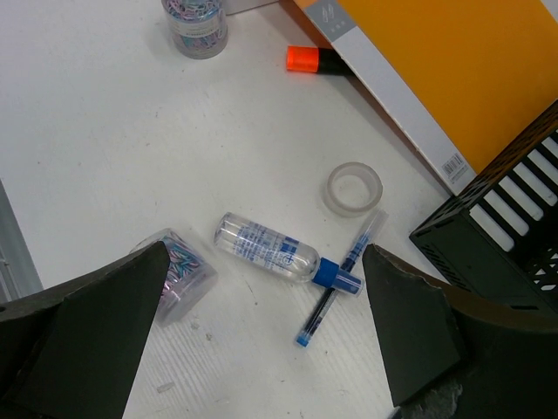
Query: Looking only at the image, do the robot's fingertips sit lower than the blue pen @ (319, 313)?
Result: No.
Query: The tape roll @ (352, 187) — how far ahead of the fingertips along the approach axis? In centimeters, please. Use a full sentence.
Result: Looking down the gripper's axis, the fingertips are behind the tape roll @ (352, 187) by 14.8 centimetres.
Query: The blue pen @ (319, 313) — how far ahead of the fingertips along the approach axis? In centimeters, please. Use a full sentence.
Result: Looking down the gripper's axis, the fingertips are behind the blue pen @ (319, 313) by 3.7 centimetres.
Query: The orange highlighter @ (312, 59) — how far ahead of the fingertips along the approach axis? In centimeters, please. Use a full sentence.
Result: Looking down the gripper's axis, the fingertips are behind the orange highlighter @ (312, 59) by 26.3 centimetres.
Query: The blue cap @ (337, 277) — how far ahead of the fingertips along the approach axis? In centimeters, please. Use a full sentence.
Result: Looking down the gripper's axis, the fingertips are behind the blue cap @ (337, 277) by 5.7 centimetres.
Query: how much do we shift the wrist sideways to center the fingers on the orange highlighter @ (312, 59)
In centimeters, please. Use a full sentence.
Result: Seen from the wrist camera, the orange highlighter @ (312, 59) is offset from the fingertips by 3.9 centimetres right.
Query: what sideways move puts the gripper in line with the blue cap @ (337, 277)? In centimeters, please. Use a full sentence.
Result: Laterally, the blue cap @ (337, 277) lies away from the gripper tips by 5.4 centimetres right.
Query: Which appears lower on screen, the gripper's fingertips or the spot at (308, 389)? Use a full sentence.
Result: In the picture, the spot at (308, 389) appears lower than the gripper's fingertips.
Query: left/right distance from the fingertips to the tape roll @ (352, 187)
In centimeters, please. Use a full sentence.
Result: Seen from the wrist camera, the tape roll @ (352, 187) is offset from the fingertips by 7.6 centimetres right.
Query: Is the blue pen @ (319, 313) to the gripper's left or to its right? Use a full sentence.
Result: The lateral correction needed for the blue pen @ (319, 313) is to the right.
